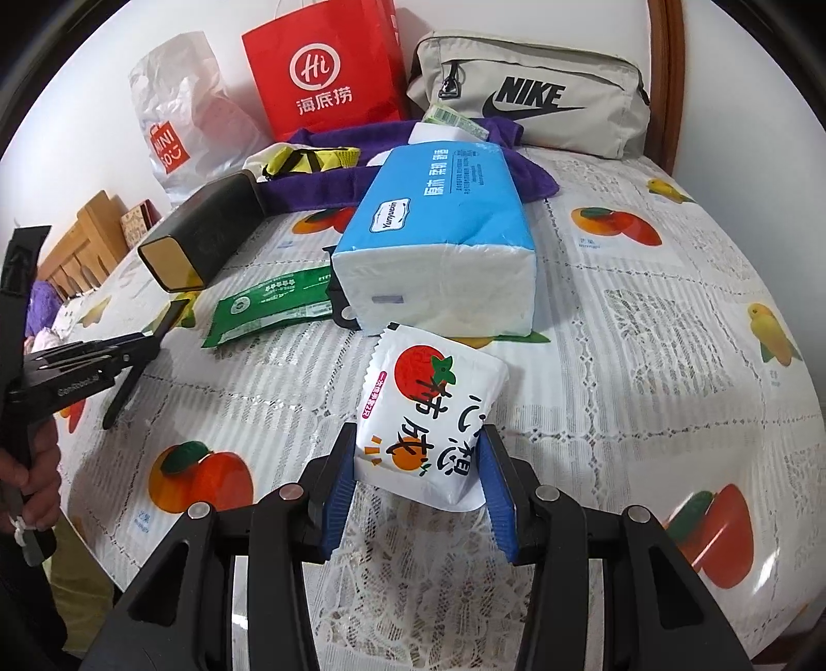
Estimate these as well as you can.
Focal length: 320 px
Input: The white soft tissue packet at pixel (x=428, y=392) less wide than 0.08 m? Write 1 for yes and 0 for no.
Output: 1
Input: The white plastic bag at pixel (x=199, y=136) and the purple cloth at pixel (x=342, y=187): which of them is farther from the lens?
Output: the white plastic bag
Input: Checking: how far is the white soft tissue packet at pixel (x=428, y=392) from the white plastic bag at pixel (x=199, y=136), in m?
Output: about 0.552 m
